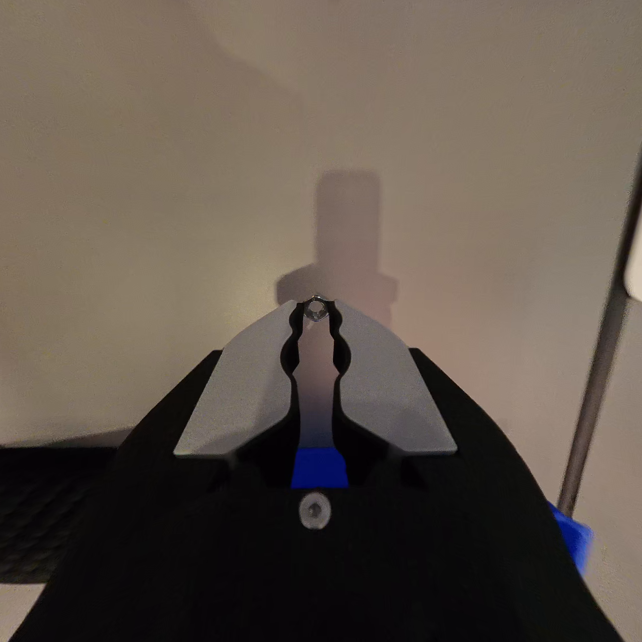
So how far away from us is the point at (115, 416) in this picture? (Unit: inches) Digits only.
9.3
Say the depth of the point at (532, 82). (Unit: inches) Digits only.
8.1
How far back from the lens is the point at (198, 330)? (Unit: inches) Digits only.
9.0
